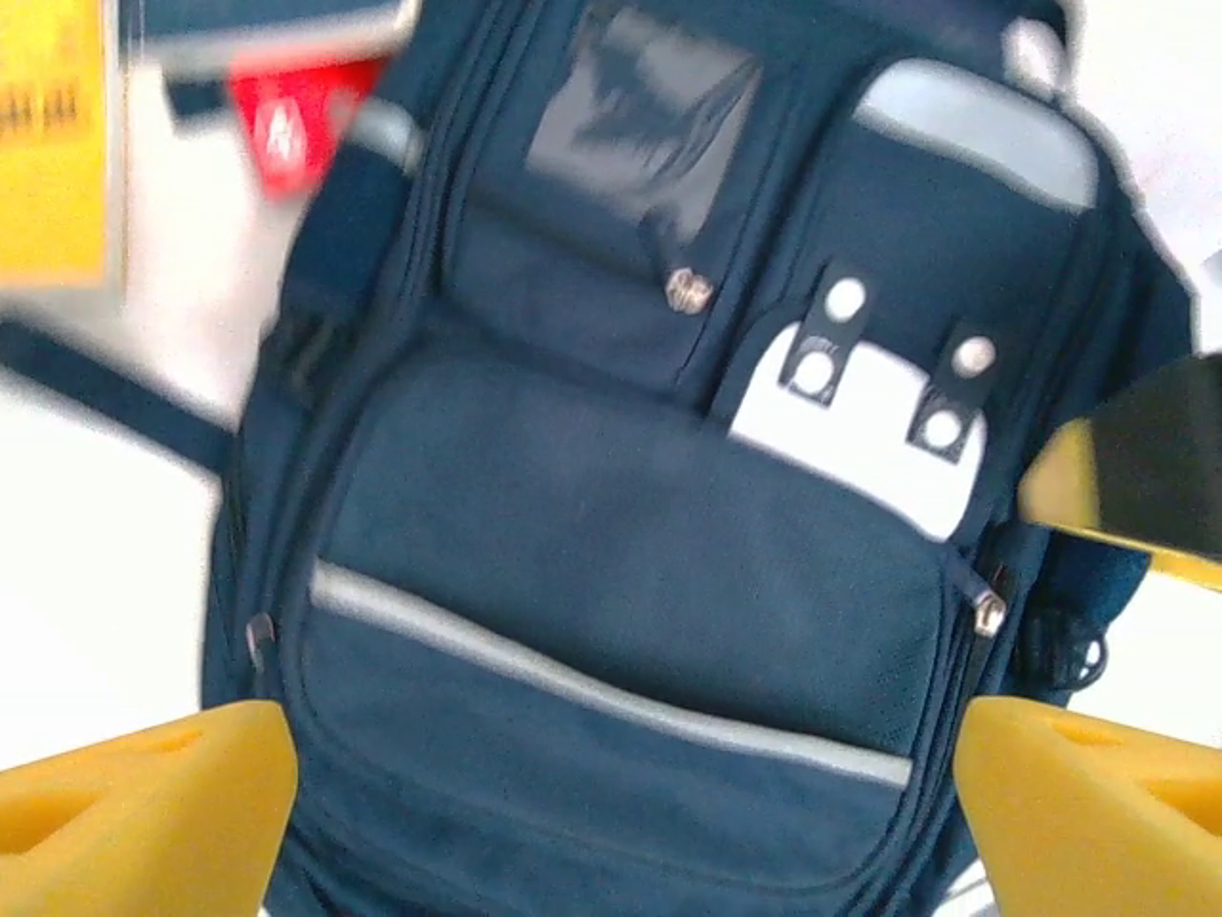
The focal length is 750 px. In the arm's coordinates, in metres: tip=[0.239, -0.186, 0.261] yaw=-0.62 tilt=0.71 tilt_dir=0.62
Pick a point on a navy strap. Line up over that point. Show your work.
Navy strap: pixel (41, 358)
Where the gripper would land: (495, 653)
Gap right in the image ~ -0.180 m
Gap up in the image ~ 0.116 m
Image right, in the arm's axes = (cos(yaw), sin(yaw)) = (cos(-0.62), sin(-0.62)) = (0.814, -0.581)
Image up, in the arm's axes = (-sin(yaw), cos(yaw)) = (0.581, 0.814)
Move = gap right * image right + gap up * image up = -0.180 * (0.814, -0.581) + 0.116 * (0.581, 0.814) = (-0.079, 0.199) m
Goal = tip + move = (0.239, -0.186) + (-0.079, 0.199) = (0.160, 0.013) m
Distance to move = sqrt((-0.079)**2 + 0.199**2) = 0.214 m
Lined up to begin with (within 0.02 m)? 0.214 >= 0.02, so no
